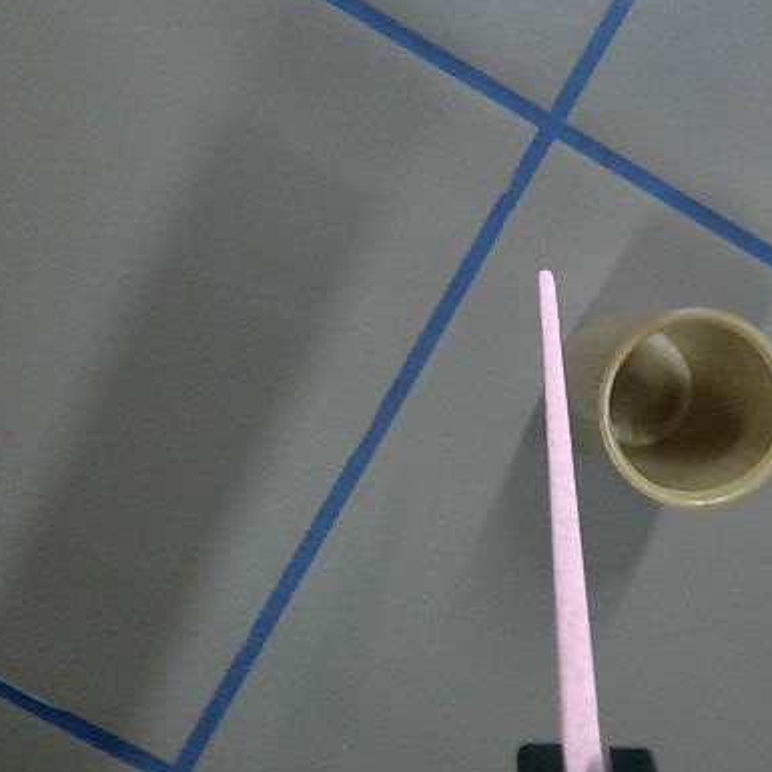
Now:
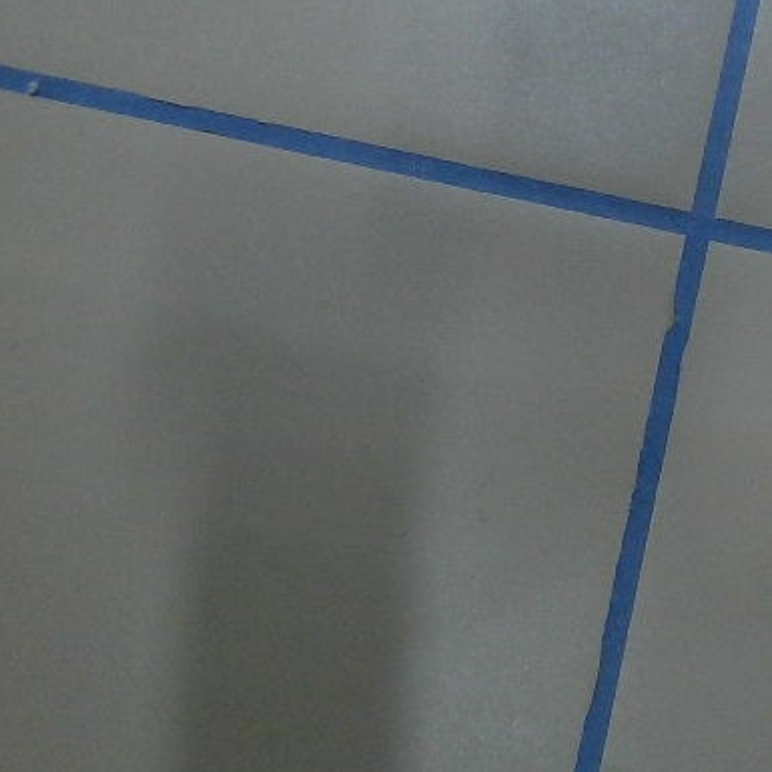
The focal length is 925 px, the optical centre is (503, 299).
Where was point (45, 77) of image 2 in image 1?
out of view
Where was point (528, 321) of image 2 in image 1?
[394, 152]
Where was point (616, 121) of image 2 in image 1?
[514, 21]
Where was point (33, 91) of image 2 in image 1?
out of view
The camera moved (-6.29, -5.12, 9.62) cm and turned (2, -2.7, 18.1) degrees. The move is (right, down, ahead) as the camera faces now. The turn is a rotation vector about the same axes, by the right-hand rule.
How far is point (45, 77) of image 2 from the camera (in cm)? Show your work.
Same point in image 1: out of view, so can't triangulate
Depth ≈ 39.2 cm
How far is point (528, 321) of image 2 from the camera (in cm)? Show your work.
Same point in image 1: (394, 152)
Lens distortion: small
With the camera's turn undone = (394, 152) rotated by (-2, 2.7, -18.1) degrees = (403, 219)
Disparity in x = 403 − 528 = -125 px
Pixels from centre = 403 − 503 = -100 px
Depth = (focal length × move right − pixels from centre × move ahead) ÷ disparity = (925 × (-6.29) − (-100) × 9.62) ÷ (-125) = (-5818.25 − (-962)) ÷ (-125) = -4856.25 ÷ (-125) = 38.9 cm
